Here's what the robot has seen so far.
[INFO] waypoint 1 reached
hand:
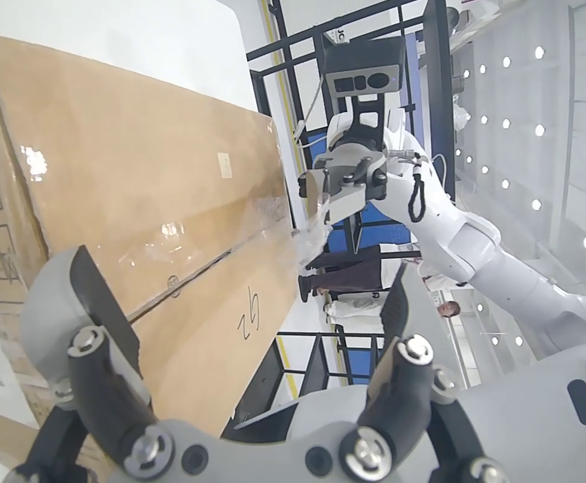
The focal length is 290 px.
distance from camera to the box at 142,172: 150 mm
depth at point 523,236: 4801 mm
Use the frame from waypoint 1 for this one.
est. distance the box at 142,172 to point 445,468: 172 mm
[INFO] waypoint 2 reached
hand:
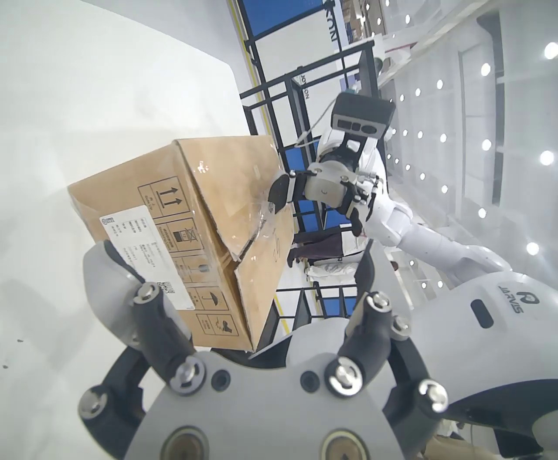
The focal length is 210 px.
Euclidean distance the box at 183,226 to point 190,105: 389 mm
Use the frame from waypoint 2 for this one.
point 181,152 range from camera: 169 mm
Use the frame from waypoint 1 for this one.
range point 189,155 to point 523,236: 5896 mm
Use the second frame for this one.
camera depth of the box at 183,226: 196 mm
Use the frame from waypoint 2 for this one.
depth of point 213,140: 211 mm
